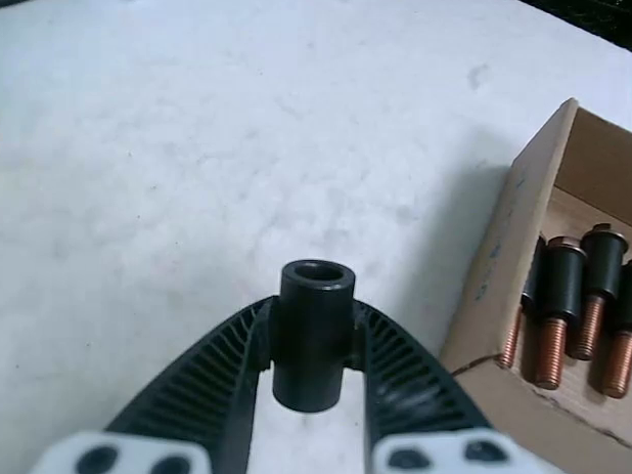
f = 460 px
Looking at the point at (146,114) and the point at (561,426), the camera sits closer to the point at (561,426).
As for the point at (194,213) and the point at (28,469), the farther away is the point at (194,213).
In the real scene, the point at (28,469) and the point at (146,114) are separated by 16.2cm, point to point.
